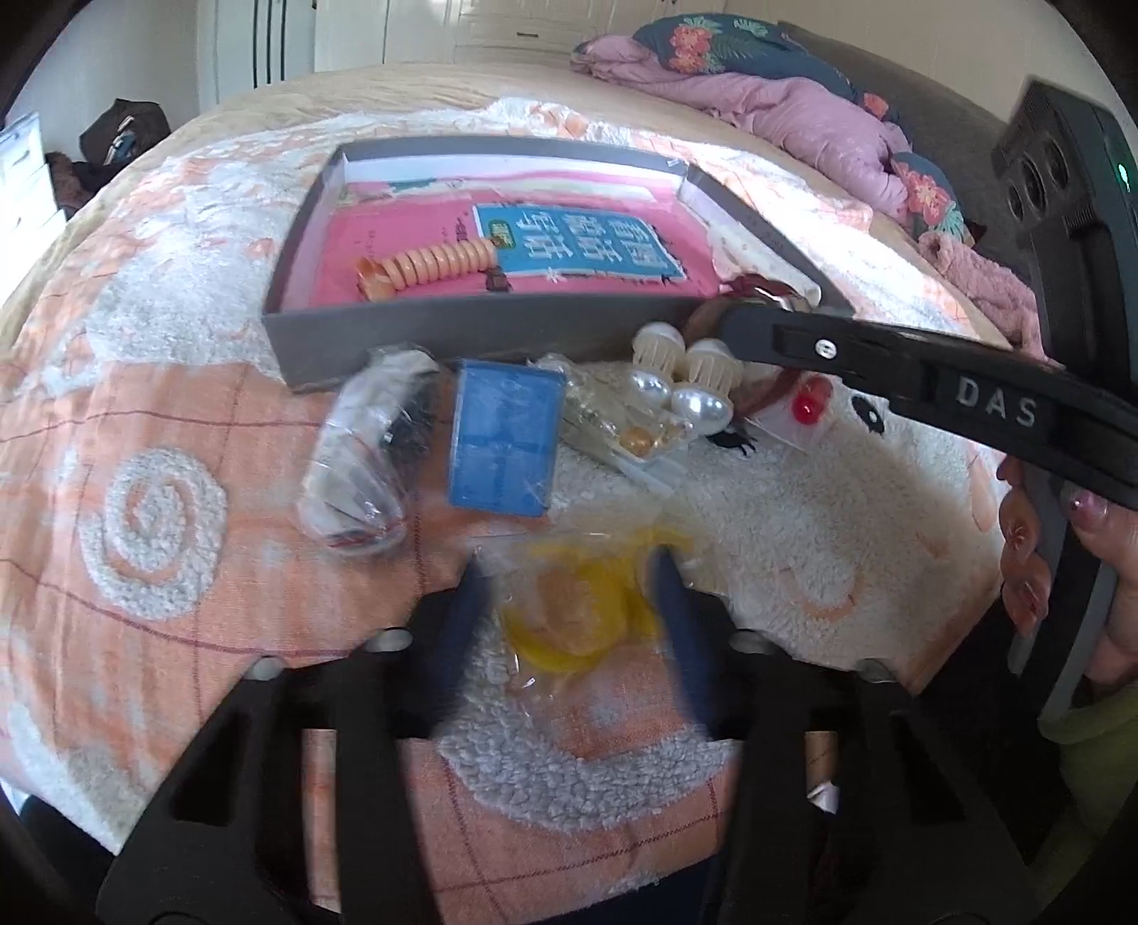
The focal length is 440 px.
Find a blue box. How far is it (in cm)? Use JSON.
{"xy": [507, 413], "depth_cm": 12.1}
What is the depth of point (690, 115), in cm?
86.9
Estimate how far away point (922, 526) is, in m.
0.17
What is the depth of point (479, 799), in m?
0.09
